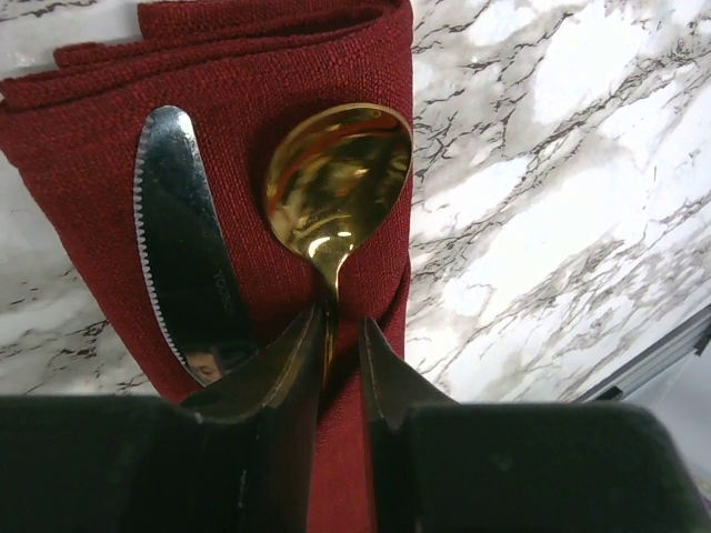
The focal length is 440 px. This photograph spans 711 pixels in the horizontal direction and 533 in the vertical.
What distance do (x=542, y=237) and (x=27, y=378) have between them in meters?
0.224

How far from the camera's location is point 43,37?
0.280 ft

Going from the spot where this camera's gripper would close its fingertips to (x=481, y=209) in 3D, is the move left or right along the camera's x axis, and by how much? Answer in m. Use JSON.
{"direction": "right", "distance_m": 0.060}

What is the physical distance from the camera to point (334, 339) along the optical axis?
0.494 feet

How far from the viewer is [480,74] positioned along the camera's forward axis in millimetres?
148

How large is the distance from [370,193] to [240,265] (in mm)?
40

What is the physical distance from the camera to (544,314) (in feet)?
0.927

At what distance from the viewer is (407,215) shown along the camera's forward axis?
0.449 feet

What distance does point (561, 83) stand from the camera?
0.173 metres

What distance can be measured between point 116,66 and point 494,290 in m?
0.198

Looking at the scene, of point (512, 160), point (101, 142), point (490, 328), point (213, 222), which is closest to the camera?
point (101, 142)

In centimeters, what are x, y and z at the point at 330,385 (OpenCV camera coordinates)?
(-1.0, 4.2, 15.9)

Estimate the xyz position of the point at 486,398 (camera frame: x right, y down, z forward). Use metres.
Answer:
(0.090, 0.089, 0.304)

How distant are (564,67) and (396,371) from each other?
0.146 metres

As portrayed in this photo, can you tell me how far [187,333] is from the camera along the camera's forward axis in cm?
11.8

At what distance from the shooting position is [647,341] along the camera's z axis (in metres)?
0.461

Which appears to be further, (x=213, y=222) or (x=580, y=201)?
(x=580, y=201)

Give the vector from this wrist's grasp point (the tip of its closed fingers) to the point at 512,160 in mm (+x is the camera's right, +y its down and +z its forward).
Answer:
(71, -65, 33)

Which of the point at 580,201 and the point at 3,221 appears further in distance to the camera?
the point at 580,201

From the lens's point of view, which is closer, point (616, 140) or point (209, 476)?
point (209, 476)

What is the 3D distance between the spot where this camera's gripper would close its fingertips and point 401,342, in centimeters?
3.6

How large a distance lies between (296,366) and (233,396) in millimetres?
24

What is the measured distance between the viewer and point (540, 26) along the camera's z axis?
151 mm

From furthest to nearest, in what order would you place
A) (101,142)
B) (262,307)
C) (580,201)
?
(580,201) > (262,307) > (101,142)

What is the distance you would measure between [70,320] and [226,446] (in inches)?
3.53

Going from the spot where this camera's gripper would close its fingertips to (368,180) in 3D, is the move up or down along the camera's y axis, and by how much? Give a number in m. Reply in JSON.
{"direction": "up", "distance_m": 0.043}

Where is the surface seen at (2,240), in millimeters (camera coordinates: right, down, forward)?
(-83, -7, 100)
